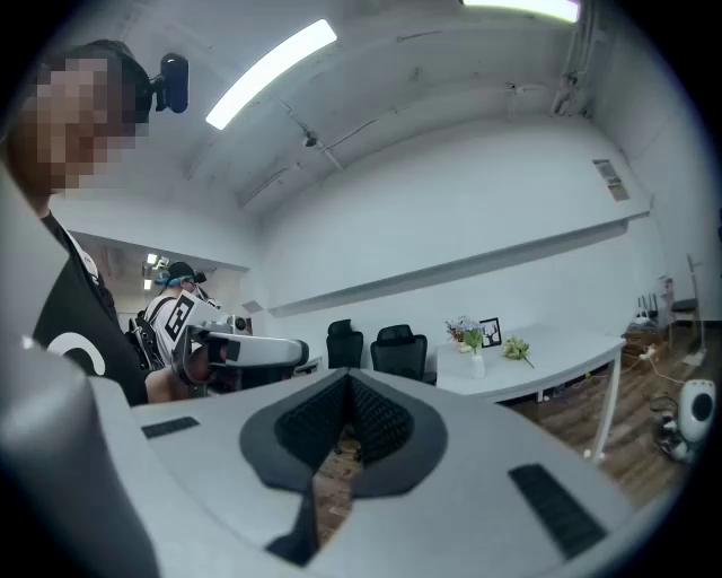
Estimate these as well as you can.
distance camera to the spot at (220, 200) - 199 centimeters.
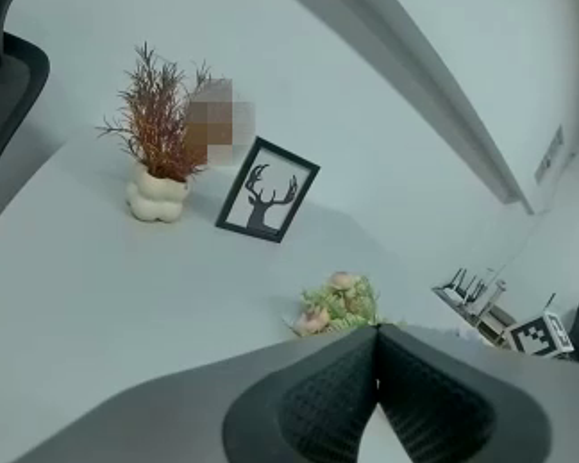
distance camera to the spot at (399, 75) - 89 centimeters.
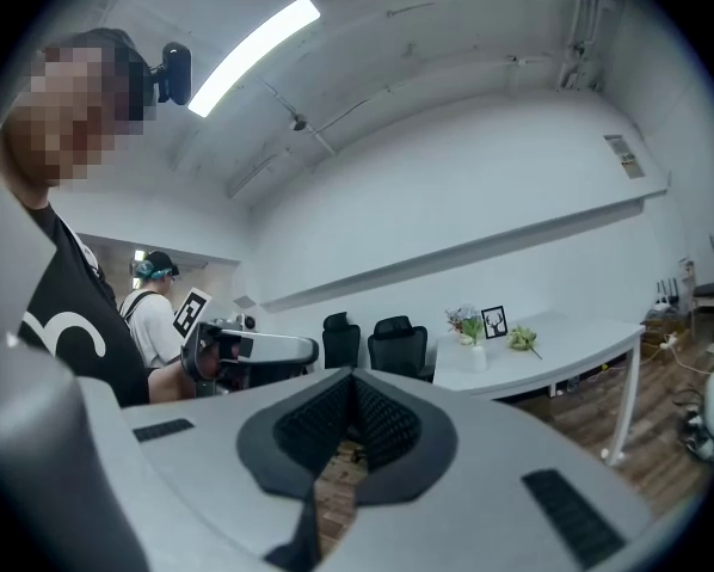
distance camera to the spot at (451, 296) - 147 centimeters.
